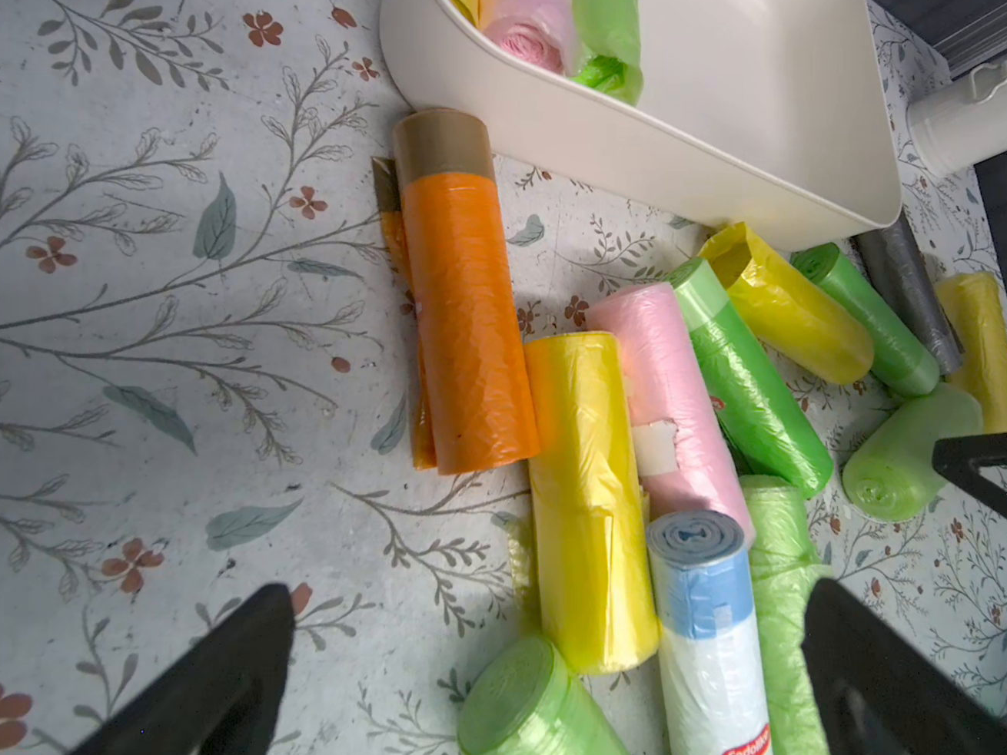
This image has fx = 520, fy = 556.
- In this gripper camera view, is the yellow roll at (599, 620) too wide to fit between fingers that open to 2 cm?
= yes
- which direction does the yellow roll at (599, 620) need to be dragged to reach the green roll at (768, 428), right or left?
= right
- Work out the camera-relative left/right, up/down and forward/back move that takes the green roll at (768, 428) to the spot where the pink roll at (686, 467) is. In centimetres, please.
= 6.1 to the left / 0.7 down / 4.9 back
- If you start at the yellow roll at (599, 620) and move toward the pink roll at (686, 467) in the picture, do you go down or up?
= up
